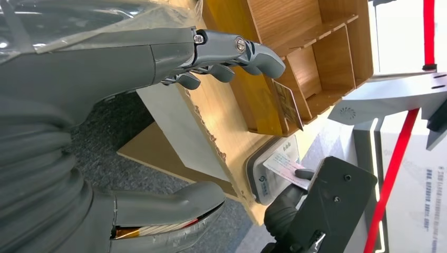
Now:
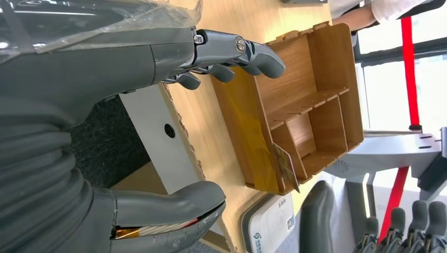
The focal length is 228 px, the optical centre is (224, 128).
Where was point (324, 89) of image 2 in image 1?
[331, 20]
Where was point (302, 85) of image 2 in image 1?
[305, 17]
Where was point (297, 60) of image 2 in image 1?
out of view
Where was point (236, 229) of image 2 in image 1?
[241, 174]
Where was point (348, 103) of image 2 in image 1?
[357, 33]
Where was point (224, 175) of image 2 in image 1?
[225, 120]
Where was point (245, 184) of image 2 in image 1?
[248, 130]
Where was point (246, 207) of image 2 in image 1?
[250, 153]
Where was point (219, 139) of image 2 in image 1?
[217, 83]
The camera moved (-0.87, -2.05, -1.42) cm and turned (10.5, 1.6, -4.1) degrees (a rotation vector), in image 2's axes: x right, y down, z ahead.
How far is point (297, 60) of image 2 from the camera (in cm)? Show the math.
In image 1: out of view, so can't triangulate
Estimated depth ≈ 34.3 cm
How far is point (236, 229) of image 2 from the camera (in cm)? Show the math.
In image 1: (241, 174)
Lens distortion: small
With the camera's turn undone = (241, 174) rotated by (-10.5, -1.6, 4.1) degrees = (230, 221)
Shift in y = 221 − 229 = -8 px, too small to triangulate
Estimated depth ≈ 34.1 cm
